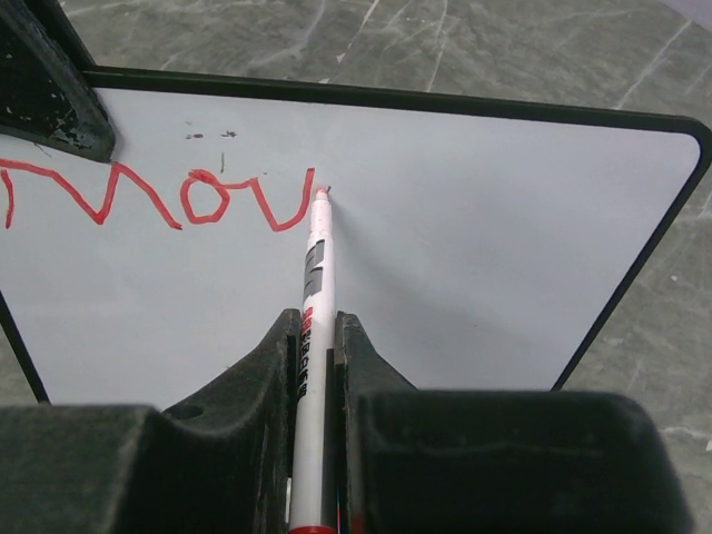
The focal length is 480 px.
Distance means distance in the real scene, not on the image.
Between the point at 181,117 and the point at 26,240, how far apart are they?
0.282 feet

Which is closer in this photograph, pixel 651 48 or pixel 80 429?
pixel 80 429

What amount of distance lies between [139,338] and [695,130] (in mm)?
259

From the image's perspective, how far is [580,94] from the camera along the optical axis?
436mm

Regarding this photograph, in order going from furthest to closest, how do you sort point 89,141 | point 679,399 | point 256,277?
1. point 679,399
2. point 256,277
3. point 89,141

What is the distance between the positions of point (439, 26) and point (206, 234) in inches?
12.87

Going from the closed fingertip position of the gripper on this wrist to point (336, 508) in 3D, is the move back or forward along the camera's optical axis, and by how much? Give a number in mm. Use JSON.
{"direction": "back", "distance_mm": 52}

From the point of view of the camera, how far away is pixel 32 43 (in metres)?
0.134

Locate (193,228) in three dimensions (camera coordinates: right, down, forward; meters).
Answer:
(-0.066, -0.016, 0.194)

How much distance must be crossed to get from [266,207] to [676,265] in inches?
14.96

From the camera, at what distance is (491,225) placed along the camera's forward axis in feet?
0.691

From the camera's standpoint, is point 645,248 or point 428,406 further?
point 645,248

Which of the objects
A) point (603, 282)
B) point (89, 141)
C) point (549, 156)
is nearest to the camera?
point (89, 141)

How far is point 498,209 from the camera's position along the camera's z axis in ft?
0.674

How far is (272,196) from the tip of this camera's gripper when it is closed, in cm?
6.5

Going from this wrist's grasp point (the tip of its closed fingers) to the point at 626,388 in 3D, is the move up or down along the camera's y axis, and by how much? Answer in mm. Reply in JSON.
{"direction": "down", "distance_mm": 76}

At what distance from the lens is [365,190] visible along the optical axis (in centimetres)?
19.2

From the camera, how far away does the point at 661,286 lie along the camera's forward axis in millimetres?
406

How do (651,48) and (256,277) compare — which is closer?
(256,277)

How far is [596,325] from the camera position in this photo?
0.263 meters

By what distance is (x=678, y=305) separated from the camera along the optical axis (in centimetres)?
40.5

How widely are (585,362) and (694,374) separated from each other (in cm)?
9.9

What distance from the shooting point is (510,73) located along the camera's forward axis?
1.392 ft

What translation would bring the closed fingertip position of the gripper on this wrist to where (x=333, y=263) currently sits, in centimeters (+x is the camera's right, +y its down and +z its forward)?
(0.2, -1.9, 0.8)

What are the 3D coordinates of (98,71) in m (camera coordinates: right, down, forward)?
(-0.082, -0.062, 0.150)

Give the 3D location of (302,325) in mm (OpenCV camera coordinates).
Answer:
(-16, 17, 139)
